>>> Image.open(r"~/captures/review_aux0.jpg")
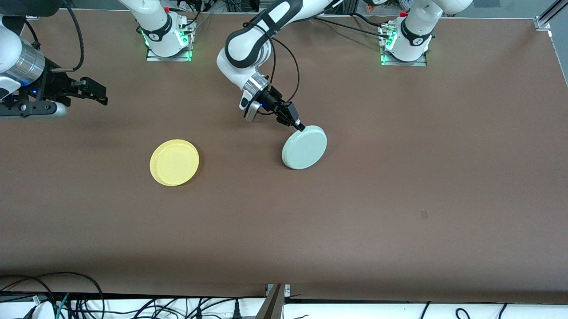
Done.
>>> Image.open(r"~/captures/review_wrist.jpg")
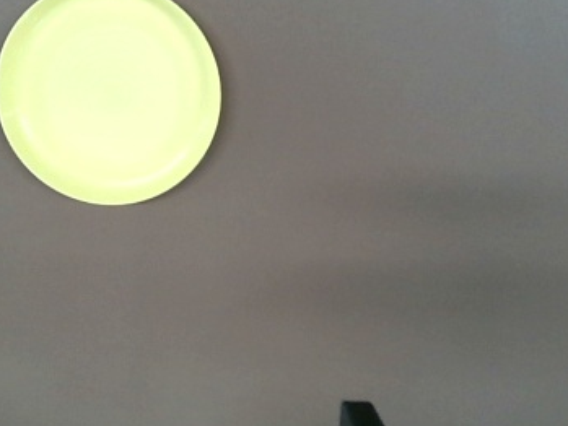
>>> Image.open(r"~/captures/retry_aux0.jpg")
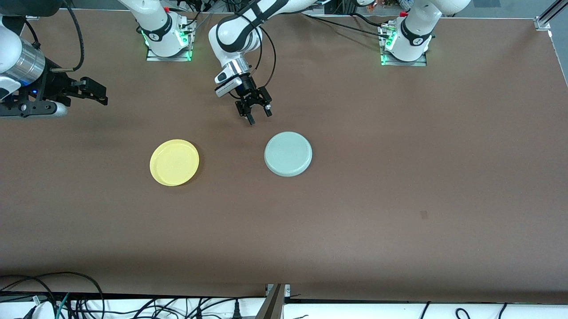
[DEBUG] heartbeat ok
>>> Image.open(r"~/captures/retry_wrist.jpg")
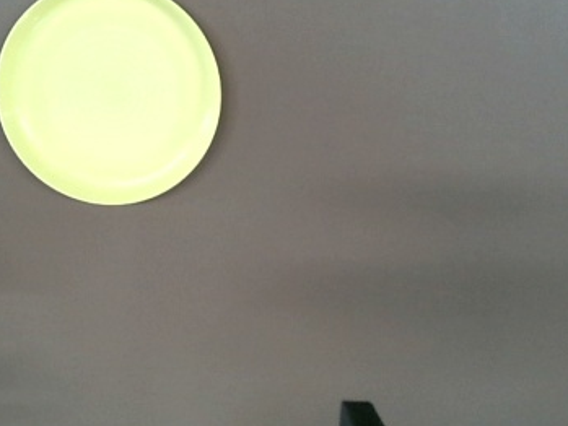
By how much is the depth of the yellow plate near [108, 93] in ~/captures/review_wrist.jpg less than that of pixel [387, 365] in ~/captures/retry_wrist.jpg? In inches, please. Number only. 3.9
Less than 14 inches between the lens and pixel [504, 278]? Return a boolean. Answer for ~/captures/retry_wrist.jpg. False
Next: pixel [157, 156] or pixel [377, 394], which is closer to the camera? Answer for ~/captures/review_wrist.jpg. pixel [157, 156]
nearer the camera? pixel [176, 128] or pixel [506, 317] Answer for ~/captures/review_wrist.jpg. pixel [176, 128]
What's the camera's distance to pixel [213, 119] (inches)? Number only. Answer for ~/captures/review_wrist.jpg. 20.4
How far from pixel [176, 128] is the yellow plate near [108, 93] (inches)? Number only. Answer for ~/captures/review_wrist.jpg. 2.6
